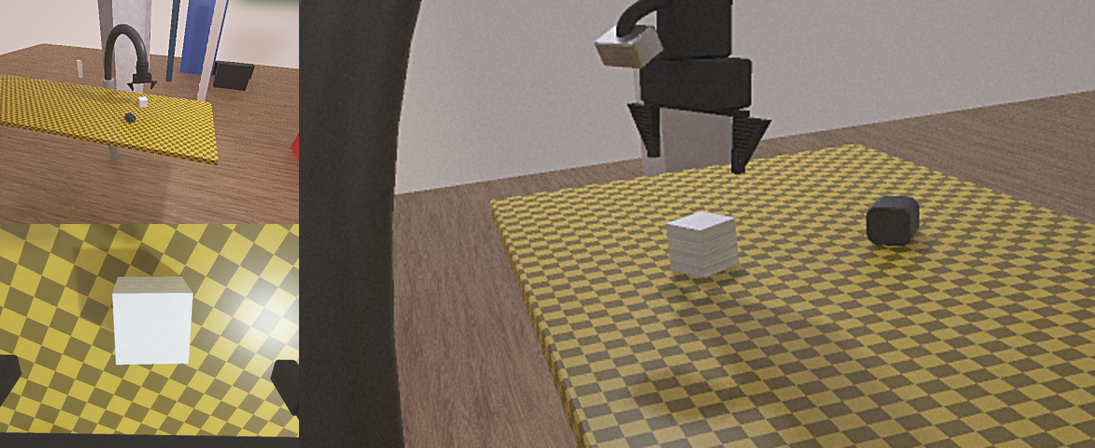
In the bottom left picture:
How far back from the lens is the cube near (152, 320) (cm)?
16.8 cm from the camera.

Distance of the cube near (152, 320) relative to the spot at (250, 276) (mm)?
Estimated: 88 mm.

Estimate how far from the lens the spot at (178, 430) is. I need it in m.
Estimated at 0.262 m.

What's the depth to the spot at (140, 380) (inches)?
It's 9.4 in away.

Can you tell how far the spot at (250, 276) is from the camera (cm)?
About 20.7 cm from the camera.

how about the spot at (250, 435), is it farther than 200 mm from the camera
Yes.

